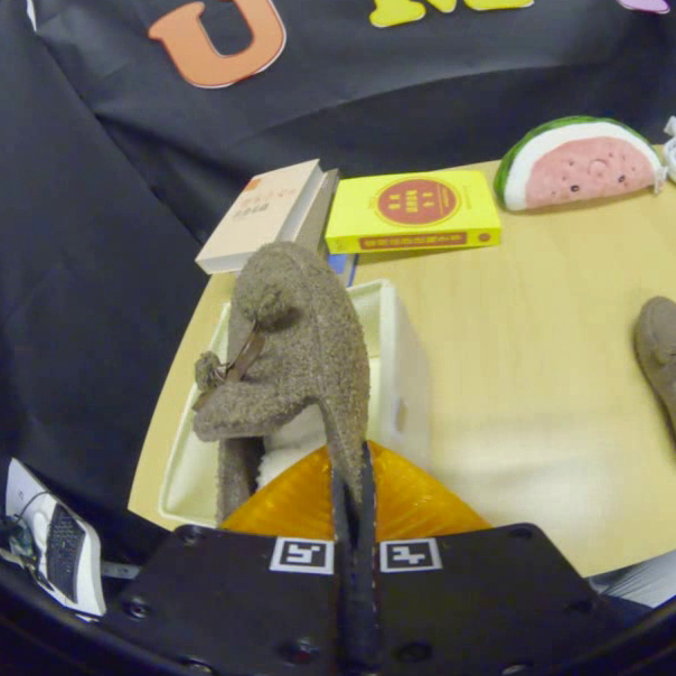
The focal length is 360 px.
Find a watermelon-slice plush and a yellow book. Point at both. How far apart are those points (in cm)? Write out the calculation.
Watermelon-slice plush: pixel (581, 159), depth ≈ 44.9 cm
Yellow book: pixel (412, 209), depth ≈ 54.9 cm
Offset across the image ≈ 27.3 cm
Depth offset = 54.9 − 44.9 = 10.0 cm
Total distance = √(offset across the image² + depth offset²) = √(27.3² + 10.0²) = 29.1 cm
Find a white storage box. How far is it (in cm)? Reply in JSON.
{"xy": [392, 344], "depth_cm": 26.8}
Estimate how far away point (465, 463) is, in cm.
30.9
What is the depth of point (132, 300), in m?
0.848
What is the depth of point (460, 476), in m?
0.301
